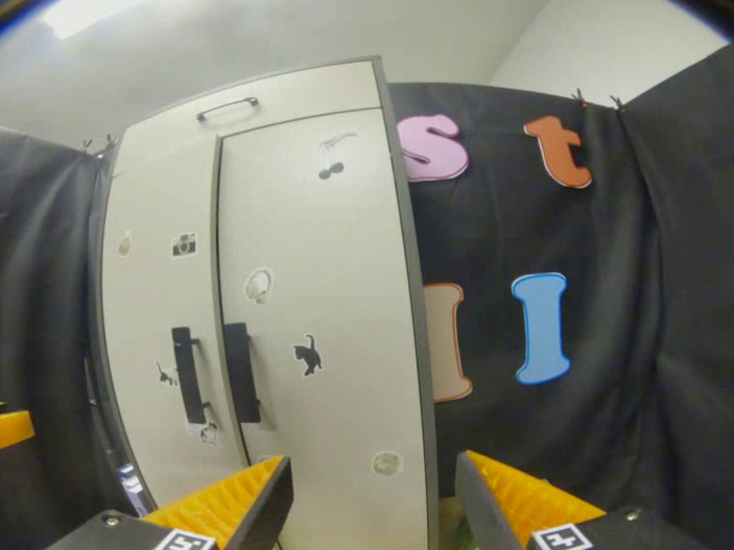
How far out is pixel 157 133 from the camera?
1.622 feet

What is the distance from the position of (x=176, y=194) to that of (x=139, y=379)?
0.332 meters

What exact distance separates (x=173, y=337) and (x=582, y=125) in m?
1.255

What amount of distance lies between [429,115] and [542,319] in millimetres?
712

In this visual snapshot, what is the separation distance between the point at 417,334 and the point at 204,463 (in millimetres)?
395

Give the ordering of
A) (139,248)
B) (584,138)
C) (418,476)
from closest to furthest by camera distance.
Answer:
(418,476) < (139,248) < (584,138)

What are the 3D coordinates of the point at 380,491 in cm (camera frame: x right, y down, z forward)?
(1.9, 34.7, 38.4)

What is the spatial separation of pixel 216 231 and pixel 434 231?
20.63 inches

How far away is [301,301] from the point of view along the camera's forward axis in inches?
16.80

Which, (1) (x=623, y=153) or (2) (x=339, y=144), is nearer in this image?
(2) (x=339, y=144)

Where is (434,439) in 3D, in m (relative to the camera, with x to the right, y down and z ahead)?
(0.092, 0.249, 0.391)

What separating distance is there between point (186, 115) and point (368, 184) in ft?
1.308

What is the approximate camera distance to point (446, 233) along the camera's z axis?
80.5 centimetres

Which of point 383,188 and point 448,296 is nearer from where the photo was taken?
point 383,188

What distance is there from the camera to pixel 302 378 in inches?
16.29

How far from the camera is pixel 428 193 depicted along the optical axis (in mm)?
819

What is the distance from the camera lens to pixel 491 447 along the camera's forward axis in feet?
2.432

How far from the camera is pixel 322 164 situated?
1.487ft

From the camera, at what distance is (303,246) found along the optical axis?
437 mm

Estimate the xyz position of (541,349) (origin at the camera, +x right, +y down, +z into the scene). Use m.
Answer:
(0.455, 0.205, 0.765)

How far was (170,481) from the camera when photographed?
38.3cm

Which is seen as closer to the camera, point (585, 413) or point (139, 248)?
point (139, 248)

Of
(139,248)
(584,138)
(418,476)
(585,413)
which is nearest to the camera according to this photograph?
(418,476)
